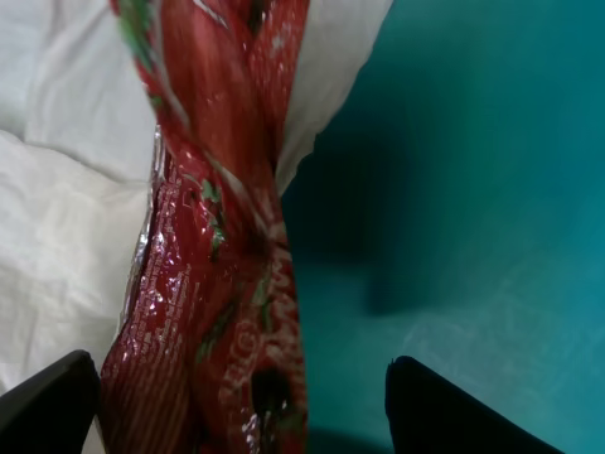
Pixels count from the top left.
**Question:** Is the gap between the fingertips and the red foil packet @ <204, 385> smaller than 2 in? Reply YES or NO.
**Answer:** YES.

